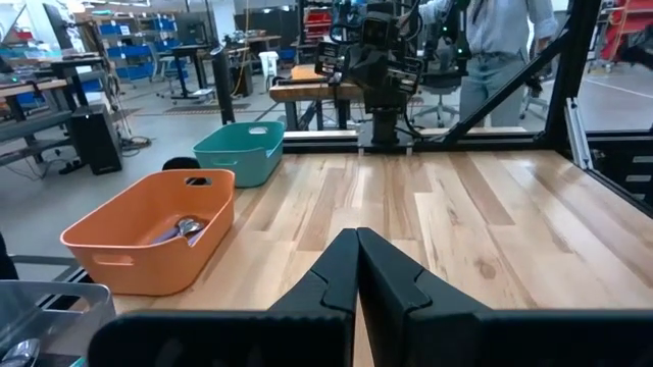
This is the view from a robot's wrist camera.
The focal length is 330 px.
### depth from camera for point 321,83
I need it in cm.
Roughly 173.5 centimetres from the viewpoint.

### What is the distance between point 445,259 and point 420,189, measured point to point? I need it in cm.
I get 19.4 centimetres.

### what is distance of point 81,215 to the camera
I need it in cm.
The camera is 242.4 centimetres from point 81,215.

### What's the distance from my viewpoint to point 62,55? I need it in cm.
Looks like 353.9 centimetres.

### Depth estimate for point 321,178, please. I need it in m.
Its depth is about 0.650 metres.

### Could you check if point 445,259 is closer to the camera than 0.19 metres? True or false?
false

